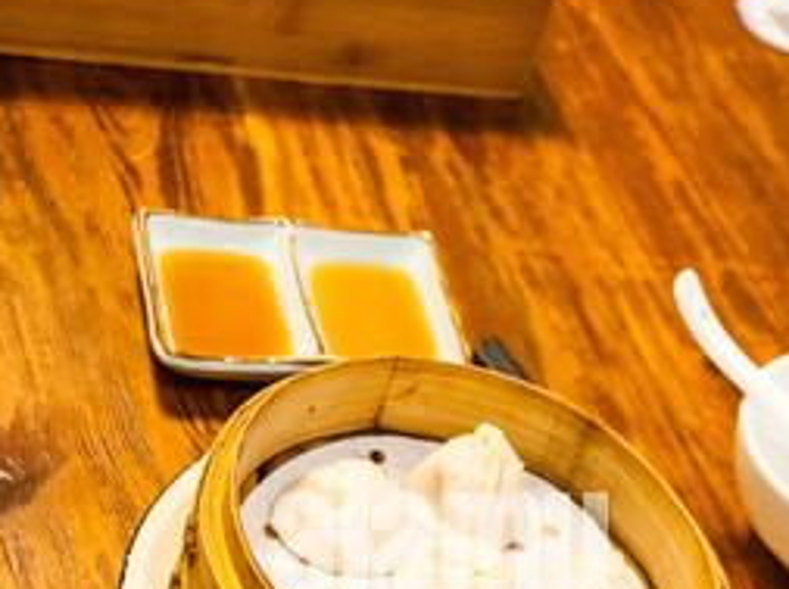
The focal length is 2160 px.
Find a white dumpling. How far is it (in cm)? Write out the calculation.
Position in the image: (347, 518)
Edge pixels: (272, 509), (416, 528)
Span in the image = √((416 − 272)² + (528 − 509)²) = 145 px
Real span ≈ 4.6 cm
Depth = focal length × real span / span in the image = 2160 × 4.6 / 145 = 68.5 cm
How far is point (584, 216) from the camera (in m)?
0.92
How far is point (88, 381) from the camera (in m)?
0.77
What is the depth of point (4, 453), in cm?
73.1
